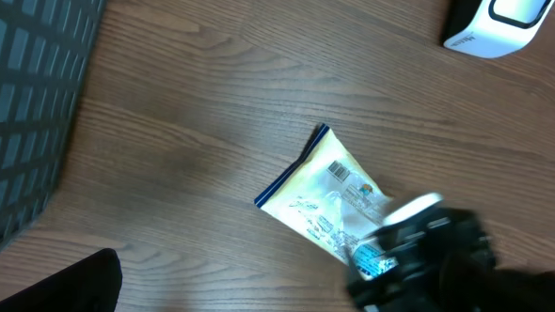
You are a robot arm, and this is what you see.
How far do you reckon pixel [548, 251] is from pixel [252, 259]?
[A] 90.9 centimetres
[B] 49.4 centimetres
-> [B]
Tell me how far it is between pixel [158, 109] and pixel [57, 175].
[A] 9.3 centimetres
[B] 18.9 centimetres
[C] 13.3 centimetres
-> [C]
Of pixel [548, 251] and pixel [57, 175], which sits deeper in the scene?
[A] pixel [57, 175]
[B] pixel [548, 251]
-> [B]
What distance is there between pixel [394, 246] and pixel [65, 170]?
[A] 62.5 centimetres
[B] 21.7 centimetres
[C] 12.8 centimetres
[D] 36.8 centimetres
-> [D]
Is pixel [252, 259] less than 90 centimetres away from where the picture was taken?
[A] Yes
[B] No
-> [A]
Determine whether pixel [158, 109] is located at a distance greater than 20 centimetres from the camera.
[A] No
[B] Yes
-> [B]
